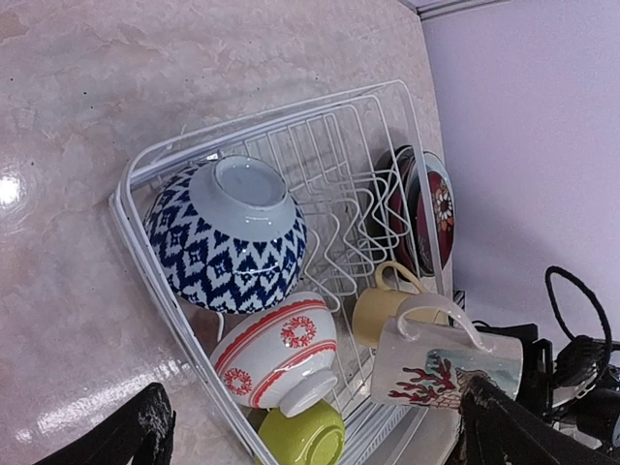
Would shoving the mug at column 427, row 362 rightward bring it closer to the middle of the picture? no
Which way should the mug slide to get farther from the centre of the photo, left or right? right
